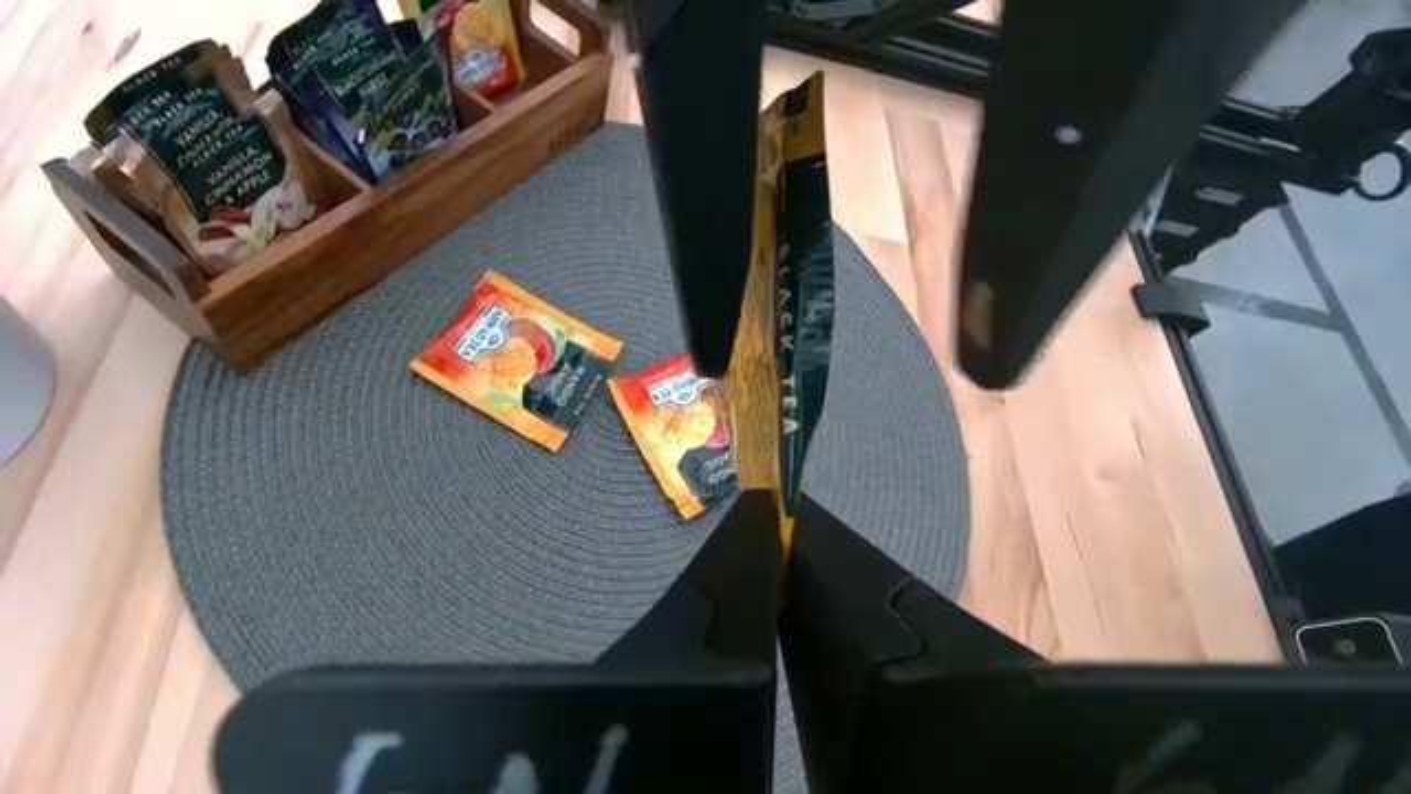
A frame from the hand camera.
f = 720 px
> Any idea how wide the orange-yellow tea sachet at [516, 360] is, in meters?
Maybe 0.072 m.
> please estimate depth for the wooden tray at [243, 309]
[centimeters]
Maybe 27.6 cm.
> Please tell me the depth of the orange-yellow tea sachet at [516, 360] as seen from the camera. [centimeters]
The orange-yellow tea sachet at [516, 360] sits about 33.3 cm away.
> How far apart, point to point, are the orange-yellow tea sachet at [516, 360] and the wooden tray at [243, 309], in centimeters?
Roughly 10.9 cm.
